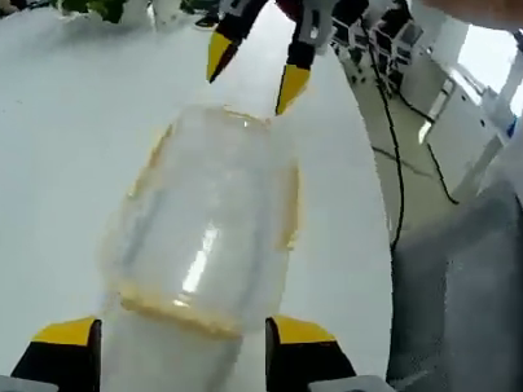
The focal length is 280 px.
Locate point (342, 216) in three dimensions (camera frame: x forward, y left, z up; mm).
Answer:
(333, -102, -25)

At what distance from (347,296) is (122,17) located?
2.157 ft

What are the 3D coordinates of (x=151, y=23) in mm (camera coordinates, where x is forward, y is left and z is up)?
(525, 238, 417)

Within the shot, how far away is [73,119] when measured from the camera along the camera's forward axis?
11.16 inches

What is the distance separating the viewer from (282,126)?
0.41 meters

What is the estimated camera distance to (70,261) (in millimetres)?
184

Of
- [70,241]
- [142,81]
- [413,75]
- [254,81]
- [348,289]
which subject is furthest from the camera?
[413,75]

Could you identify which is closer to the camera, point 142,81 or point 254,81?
point 142,81

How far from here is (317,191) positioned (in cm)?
34.6

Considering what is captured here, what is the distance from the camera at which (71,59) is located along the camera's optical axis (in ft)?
1.25

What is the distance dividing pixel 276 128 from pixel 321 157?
0.261 ft

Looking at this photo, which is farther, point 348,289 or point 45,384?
point 348,289

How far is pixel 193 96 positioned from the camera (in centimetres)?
39.3

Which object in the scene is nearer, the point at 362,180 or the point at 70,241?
the point at 70,241

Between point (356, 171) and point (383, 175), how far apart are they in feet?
5.95

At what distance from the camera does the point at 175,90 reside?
392mm

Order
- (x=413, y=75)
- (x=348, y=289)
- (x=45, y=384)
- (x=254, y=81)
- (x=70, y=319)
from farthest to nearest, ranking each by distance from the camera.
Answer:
(x=413, y=75) → (x=254, y=81) → (x=348, y=289) → (x=70, y=319) → (x=45, y=384)

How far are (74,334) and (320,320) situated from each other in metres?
0.22

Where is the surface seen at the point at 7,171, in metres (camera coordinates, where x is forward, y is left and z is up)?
(0.203, 0.274, 0.027)

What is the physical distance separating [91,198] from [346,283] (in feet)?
0.90

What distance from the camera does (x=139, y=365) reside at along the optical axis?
15.8cm

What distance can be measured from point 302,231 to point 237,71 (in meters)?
0.35

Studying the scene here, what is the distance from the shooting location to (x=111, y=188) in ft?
0.80
